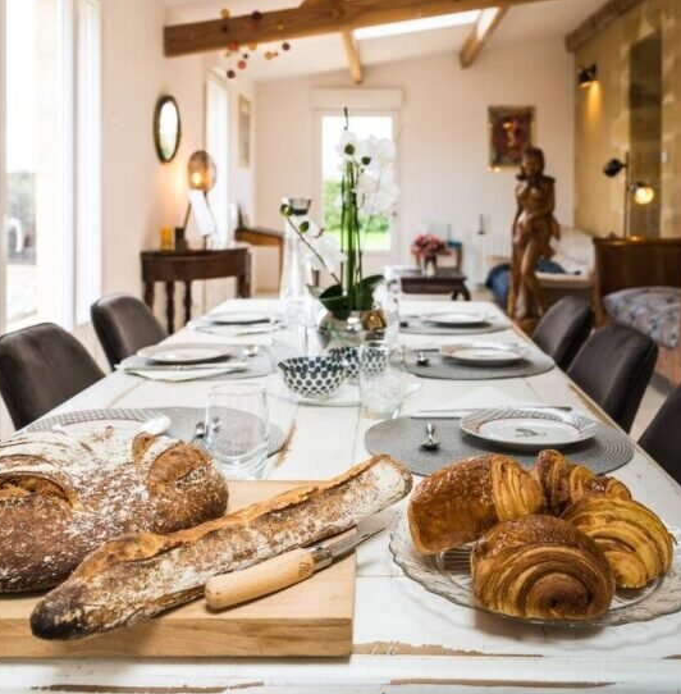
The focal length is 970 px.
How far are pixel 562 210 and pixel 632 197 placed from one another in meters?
2.77

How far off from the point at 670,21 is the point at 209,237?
13.1 feet

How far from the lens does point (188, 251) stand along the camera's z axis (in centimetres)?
631

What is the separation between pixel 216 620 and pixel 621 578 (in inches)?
13.1

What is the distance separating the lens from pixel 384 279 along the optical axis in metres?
2.30

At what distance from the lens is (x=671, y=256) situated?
23.5ft

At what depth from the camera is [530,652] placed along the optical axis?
752 mm

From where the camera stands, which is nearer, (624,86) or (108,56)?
(108,56)

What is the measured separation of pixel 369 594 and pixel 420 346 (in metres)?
1.77

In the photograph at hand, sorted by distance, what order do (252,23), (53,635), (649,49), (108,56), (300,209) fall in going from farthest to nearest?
1. (649,49)
2. (252,23)
3. (108,56)
4. (300,209)
5. (53,635)

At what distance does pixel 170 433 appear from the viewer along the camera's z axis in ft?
4.99

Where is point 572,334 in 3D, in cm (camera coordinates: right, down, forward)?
(64, -3, 270)

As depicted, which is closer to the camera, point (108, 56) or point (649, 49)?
point (108, 56)

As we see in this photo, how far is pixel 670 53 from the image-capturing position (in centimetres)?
773

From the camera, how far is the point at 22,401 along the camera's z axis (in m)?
1.97

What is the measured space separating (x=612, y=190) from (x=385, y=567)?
30.0 ft

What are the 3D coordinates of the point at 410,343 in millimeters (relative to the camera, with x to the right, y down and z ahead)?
(192, -9, 2679)

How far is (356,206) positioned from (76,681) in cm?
148

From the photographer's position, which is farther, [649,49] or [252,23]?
[649,49]

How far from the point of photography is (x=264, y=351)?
252cm

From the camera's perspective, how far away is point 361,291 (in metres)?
2.18

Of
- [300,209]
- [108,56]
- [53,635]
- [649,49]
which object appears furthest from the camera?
[649,49]

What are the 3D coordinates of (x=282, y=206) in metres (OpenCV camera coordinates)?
(-0.13, -0.32, 2.23)
